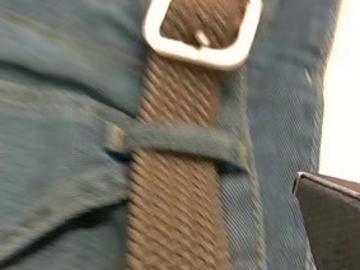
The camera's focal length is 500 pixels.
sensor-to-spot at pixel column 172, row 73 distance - 20.0 cm
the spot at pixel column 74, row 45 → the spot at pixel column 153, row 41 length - 3.3 cm
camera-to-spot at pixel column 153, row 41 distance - 20.3 cm
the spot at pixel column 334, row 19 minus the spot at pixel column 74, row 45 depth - 4.1 cm
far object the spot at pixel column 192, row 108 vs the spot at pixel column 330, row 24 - the spot at pixel column 330, row 24
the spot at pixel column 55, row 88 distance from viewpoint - 19.1 cm
